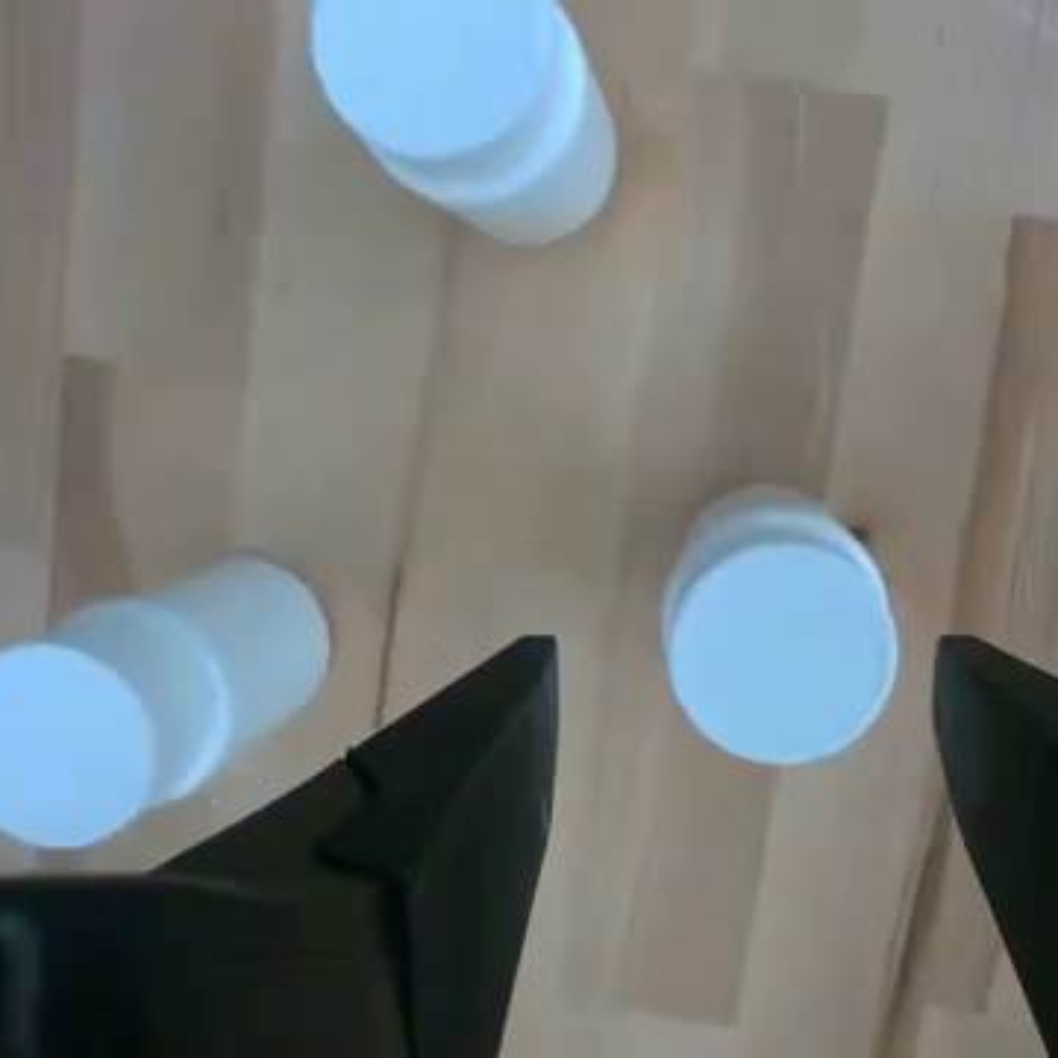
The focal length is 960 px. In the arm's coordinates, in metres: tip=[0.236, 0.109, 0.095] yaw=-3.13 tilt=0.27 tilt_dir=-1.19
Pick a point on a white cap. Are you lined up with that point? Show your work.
White cap: pixel (51, 724)
Going straight down, the gripper lands at: (768, 617)
Gap right in the picture ≈ -0.117 m
Gap up in the picture ≈ -0.020 m
Picture right, in the arm's axes = (cos(yaw), sin(yaw)) = (cos(-3.13), sin(-3.13)) = (-1.000, -0.012)
Picture up, in the arm's axes = (-sin(yaw), cos(yaw)) = (0.012, -1.000)
Move = gap right × picture right + gap up × picture up = -0.117 × (-1.000, -0.012) + (-0.020) × (0.012, -1.000) = (0.117, 0.021) m
New position = tip + move = (0.236, 0.109) + (0.117, 0.021) = (0.353, 0.130) m
Distance to move = √(0.117² + 0.021²) = 0.119 m
Lined up (within 0.02 m)? 0.119 ≥ 0.02, so no
